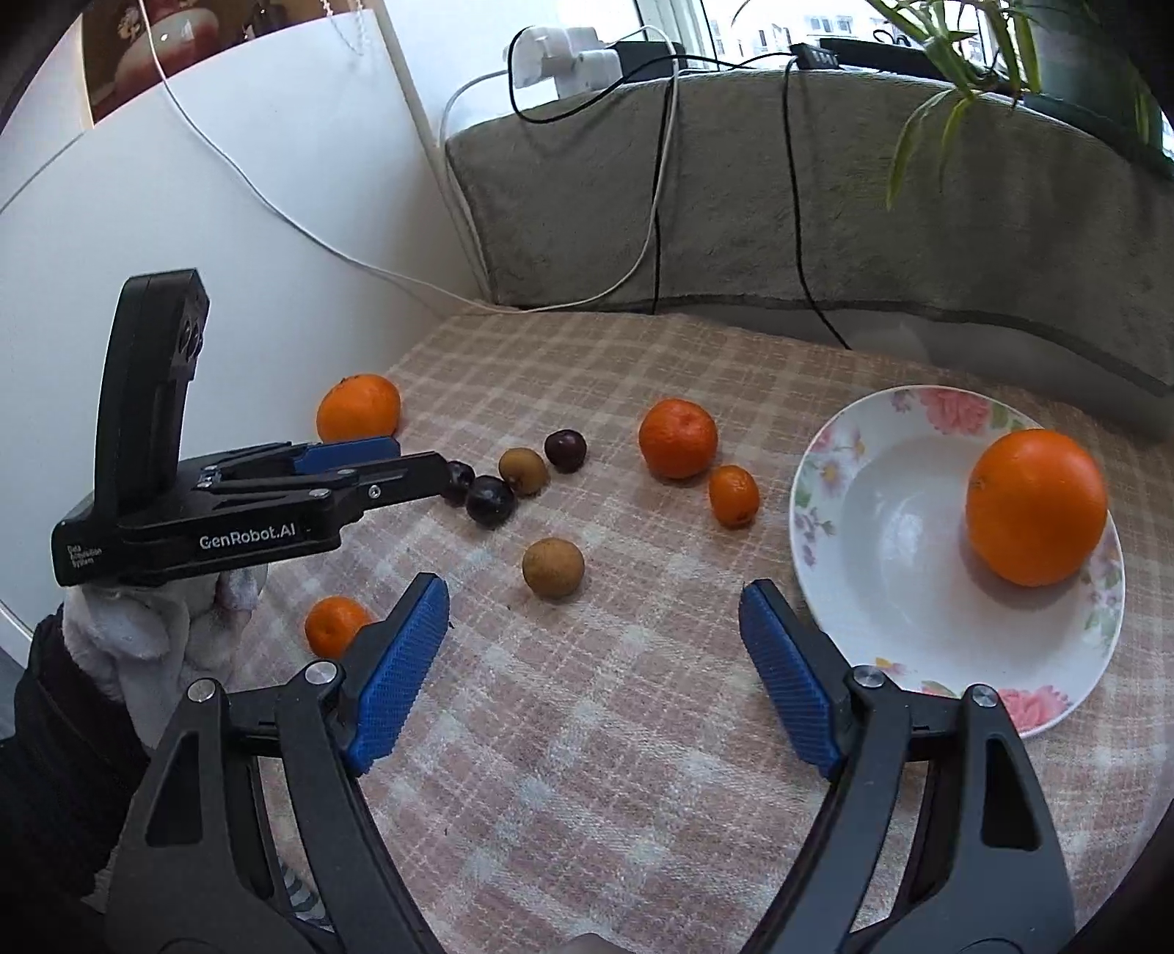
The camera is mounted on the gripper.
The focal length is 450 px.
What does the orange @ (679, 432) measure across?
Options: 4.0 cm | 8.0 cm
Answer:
4.0 cm
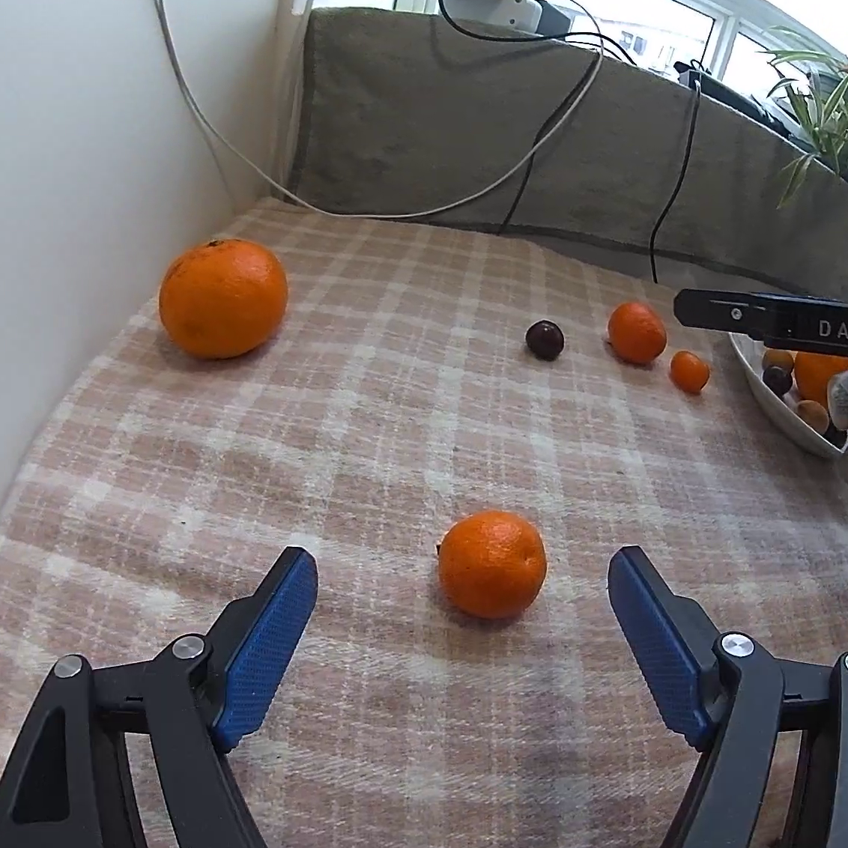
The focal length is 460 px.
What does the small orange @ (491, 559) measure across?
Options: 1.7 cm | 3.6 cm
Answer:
3.6 cm
